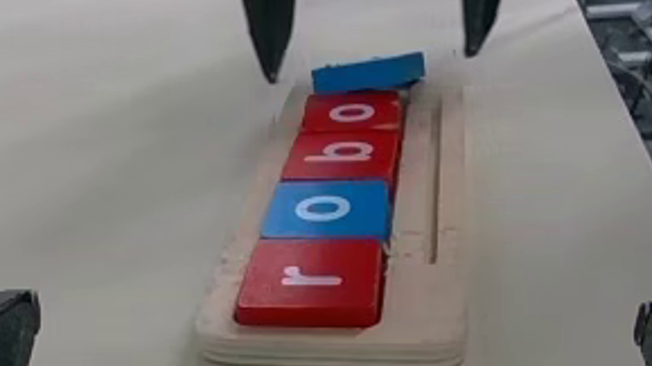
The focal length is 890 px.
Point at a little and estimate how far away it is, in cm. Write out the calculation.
Location: (371, 73)
Endpoints: (312, 84), (426, 68)
Size in the image = sqrt((426 - 312)^2 + (84 - 68)^2) = 115 px
Actual size: about 3.9 cm
Depth = focal length * actual size / size in the image = 890 * 3.9 / 115 = 30.2 cm
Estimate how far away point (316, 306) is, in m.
0.19
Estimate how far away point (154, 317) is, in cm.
22.2
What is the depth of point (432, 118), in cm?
28.2
